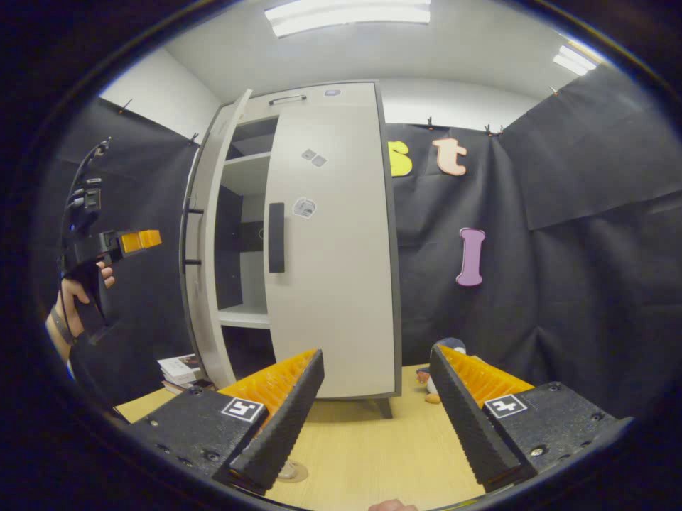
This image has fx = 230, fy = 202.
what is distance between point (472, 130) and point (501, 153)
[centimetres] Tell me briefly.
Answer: Straight-line distance, point (472, 130) to point (501, 153): 23.7 centimetres.
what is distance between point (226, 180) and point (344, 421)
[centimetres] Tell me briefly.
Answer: Straight-line distance, point (226, 180) to point (344, 421): 84.8 centimetres.
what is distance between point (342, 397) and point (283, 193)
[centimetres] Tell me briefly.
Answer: Straight-line distance, point (342, 397) to point (283, 193): 52.0 centimetres.
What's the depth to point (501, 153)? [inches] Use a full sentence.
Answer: Point (501, 153) has a depth from the camera of 34.8 inches.
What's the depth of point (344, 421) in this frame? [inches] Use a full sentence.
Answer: The camera is separated from point (344, 421) by 18.2 inches.
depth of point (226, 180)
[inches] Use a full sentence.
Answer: Along the camera's viewing axis, point (226, 180) is 23.4 inches out.
